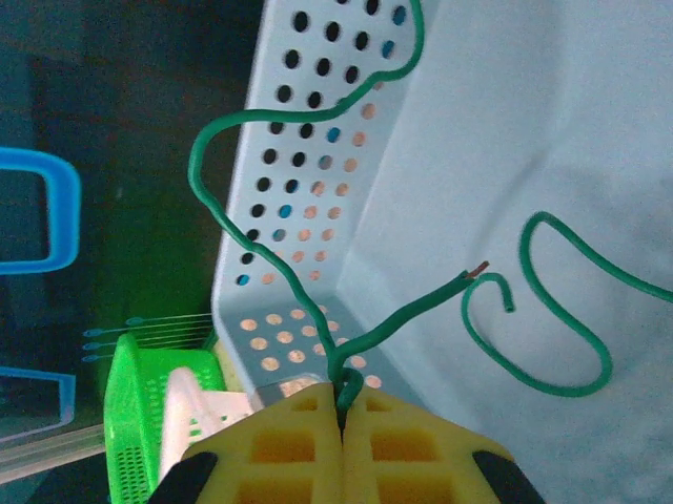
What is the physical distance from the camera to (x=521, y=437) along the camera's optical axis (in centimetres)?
17.5

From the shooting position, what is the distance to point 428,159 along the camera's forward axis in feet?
0.667

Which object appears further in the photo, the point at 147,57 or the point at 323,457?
the point at 147,57

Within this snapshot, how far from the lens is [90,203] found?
283 millimetres

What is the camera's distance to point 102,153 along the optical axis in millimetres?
253

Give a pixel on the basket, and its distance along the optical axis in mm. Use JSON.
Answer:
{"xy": [505, 126], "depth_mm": 170}

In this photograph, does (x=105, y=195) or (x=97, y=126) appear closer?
(x=97, y=126)

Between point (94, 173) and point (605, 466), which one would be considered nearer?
point (605, 466)

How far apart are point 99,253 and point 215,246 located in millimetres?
95

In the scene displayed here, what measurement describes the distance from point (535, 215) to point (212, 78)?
19.0 centimetres

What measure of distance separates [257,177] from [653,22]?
0.158 meters

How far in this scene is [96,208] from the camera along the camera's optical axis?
289 mm

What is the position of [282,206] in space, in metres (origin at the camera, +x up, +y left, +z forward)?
(0.027, 0.030, 0.219)

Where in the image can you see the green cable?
(422, 306)

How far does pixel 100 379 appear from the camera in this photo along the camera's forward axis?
55.4 cm

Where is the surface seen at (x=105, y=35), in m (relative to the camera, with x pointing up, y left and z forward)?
(0.107, 0.112, 0.197)

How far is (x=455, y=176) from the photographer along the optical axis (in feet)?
0.628

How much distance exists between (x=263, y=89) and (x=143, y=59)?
8.5cm

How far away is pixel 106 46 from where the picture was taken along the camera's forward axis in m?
0.201
